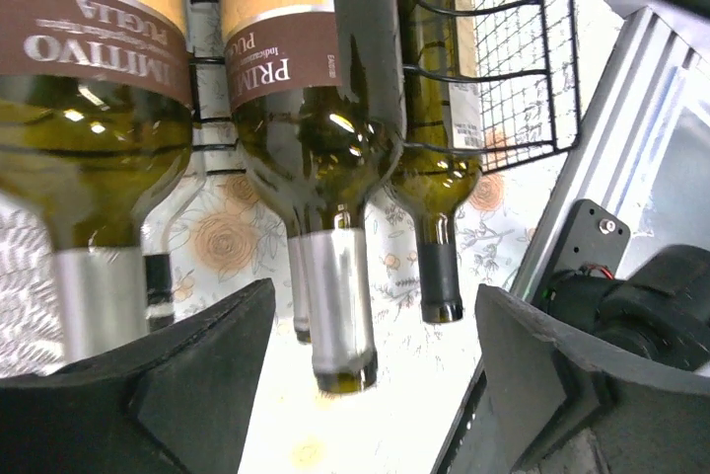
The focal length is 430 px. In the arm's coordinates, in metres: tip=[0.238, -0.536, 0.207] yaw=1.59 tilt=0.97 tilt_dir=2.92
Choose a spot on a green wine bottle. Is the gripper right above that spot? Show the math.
Green wine bottle: at (435, 177)
Spot straight below the gripper: (352, 290)
Offset right in the picture ≈ 0.078 m
Offset up in the picture ≈ 0.069 m
Picture right, in the arm's axes = (cos(yaw), sin(yaw)) = (cos(1.59), sin(1.59)) = (-0.019, 1.000)
Picture up, in the arm's axes = (-sin(yaw), cos(yaw)) = (-1.000, -0.019)
Move = offset right × picture right + offset up × picture up = 0.078 × (-0.019, 1.000) + 0.069 × (-1.000, -0.019) = (-0.070, 0.077) m
Goal = tip + move = (0.238, -0.536) + (-0.070, 0.077) = (0.168, -0.459) m
Distance to move = √((-0.070)² + 0.077²) = 0.104 m
Lined up (within 0.02 m)? 0.104 ≥ 0.02, so no
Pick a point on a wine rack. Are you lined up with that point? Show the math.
Wine rack: at (525, 29)
Spot straight below the gripper: (352, 290)
Offset right in the picture ≈ 0.194 m
Offset up in the picture ≈ 0.220 m
Picture right, in the arm's axes = (cos(yaw), sin(yaw)) = (cos(1.59), sin(1.59)) = (-0.019, 1.000)
Picture up, in the arm's axes = (-sin(yaw), cos(yaw)) = (-1.000, -0.019)
Move = offset right × picture right + offset up × picture up = 0.194 × (-0.019, 1.000) + 0.220 × (-1.000, -0.019) = (-0.224, 0.190) m
Goal = tip + move = (0.238, -0.536) + (-0.224, 0.190) = (0.014, -0.346) m
Distance to move = √((-0.224)² + 0.190²) = 0.294 m
Lined up (within 0.02 m)? 0.294 ≥ 0.02, so no
